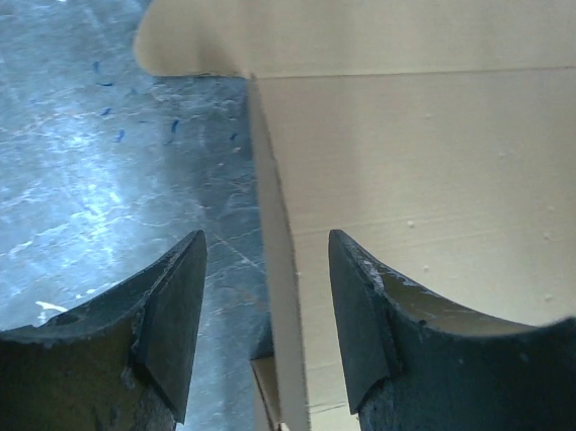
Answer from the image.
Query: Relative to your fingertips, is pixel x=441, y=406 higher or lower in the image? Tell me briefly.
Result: In the image, pixel x=441, y=406 appears lower than the fingertips.
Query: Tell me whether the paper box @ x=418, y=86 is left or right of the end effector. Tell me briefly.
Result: The answer is right.
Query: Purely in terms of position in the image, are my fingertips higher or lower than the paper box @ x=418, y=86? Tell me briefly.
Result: The fingertips are lower in the image.
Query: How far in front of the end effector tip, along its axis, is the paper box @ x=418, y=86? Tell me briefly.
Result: Approx. 11.2 centimeters.
